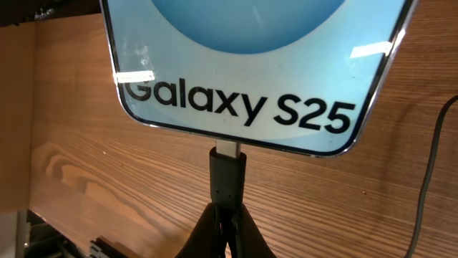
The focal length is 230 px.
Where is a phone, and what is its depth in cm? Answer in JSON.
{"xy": [252, 72], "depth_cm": 5.7}
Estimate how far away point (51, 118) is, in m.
0.65
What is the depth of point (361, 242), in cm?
25.7
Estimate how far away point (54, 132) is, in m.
0.64
